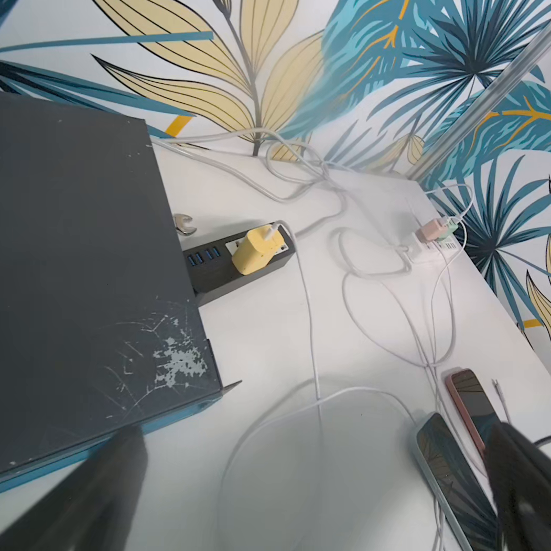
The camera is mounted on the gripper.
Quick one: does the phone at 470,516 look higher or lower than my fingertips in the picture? lower
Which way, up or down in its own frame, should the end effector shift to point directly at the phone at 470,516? down
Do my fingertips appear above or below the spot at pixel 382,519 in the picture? above
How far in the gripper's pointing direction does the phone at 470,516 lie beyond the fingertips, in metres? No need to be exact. 0.16
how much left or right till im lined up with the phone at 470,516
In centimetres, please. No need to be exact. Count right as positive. +17
